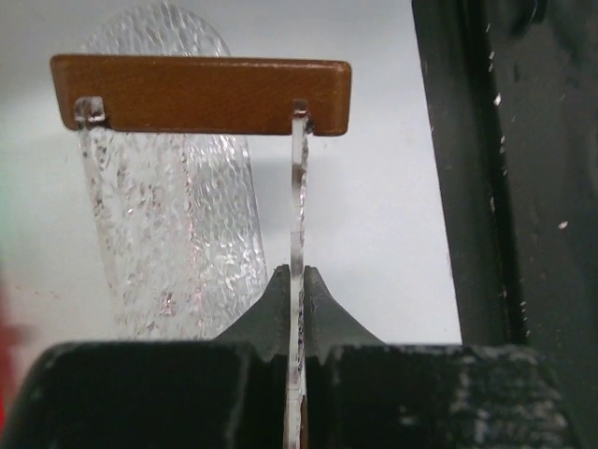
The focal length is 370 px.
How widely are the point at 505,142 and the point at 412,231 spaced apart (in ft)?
0.26

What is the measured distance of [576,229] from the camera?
0.748ft

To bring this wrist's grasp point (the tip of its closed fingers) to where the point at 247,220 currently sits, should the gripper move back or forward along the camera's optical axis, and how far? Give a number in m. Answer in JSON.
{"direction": "forward", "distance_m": 0.097}

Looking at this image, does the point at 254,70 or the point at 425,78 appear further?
the point at 425,78

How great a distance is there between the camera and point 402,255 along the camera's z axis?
24.2cm

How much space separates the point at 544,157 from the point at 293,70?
200 millimetres

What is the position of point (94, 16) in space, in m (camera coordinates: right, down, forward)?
(-0.139, -0.142, 0.243)

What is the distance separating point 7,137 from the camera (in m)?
0.26

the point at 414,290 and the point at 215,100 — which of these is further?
the point at 414,290

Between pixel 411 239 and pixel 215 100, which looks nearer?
pixel 215 100

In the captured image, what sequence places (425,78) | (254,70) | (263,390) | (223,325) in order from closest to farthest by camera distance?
(263,390) → (254,70) → (425,78) → (223,325)

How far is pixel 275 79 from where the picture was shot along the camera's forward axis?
0.10m

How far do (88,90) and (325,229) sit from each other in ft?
0.55

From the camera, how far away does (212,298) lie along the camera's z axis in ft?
0.83

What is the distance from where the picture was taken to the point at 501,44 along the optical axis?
0.735 ft

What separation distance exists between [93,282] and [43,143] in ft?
0.34

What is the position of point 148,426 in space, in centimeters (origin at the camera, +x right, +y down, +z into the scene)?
(-1.3, 1.7, 3.0)

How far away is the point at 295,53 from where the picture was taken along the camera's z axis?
0.773 feet

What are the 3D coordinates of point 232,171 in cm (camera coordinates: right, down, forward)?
(-4.7, -3.7, 24.4)

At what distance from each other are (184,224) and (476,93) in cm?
21.0

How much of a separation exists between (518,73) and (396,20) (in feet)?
0.27

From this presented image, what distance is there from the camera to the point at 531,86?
224mm

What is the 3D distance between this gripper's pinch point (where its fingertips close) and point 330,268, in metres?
0.10

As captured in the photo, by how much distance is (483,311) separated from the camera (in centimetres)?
24.9

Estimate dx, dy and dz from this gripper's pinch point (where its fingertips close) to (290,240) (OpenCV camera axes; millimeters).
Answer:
(-6, -9, 97)

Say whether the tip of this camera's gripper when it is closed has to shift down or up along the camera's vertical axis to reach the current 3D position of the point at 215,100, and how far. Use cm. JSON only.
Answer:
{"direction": "up", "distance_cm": 5.3}

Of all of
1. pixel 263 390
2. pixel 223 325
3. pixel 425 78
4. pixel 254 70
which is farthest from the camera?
pixel 223 325
